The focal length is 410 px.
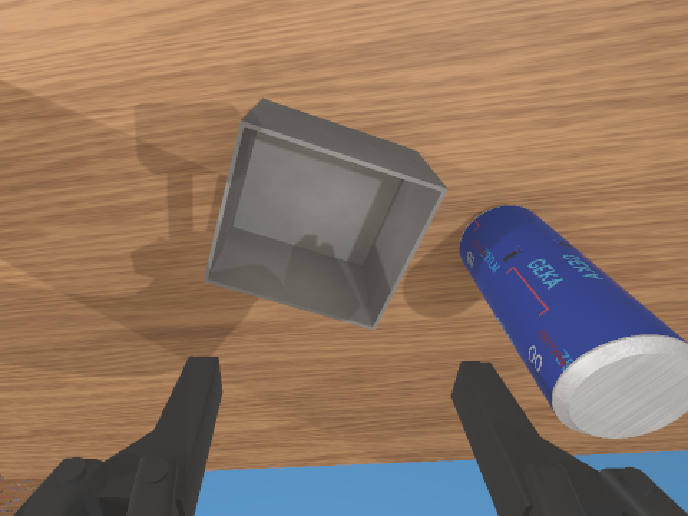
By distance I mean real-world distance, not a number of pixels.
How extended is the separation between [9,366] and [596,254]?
18.29 inches

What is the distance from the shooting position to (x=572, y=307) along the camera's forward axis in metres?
0.177

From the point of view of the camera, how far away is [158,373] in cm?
32.8

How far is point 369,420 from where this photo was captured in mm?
363

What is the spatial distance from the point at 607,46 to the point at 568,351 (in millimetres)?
169

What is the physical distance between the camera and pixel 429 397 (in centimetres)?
35.2

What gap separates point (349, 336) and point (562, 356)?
17.2cm

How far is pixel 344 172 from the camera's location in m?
0.251

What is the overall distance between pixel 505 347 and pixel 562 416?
0.525ft

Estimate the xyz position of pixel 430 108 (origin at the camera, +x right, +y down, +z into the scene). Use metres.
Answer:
(0.048, -0.086, 0.239)

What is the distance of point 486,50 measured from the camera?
0.226 m

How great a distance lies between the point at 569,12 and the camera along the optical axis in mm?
220

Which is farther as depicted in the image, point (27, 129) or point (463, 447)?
point (463, 447)

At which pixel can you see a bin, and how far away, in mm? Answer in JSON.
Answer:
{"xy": [320, 215], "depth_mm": 264}

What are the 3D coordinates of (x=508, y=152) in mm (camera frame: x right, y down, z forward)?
(96, -63, 254)

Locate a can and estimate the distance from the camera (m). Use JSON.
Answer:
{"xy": [579, 328], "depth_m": 0.168}

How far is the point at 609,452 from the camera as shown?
0.392 meters
